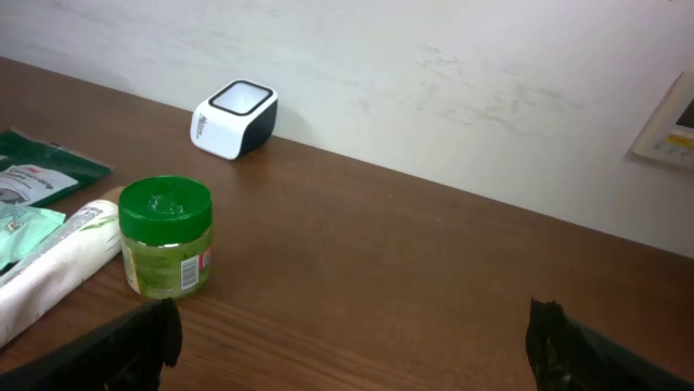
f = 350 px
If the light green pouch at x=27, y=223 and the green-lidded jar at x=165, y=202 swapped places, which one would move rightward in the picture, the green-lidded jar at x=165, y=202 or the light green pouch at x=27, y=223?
the light green pouch
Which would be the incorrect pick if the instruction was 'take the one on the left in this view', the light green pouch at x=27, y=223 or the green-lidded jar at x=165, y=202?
the green-lidded jar
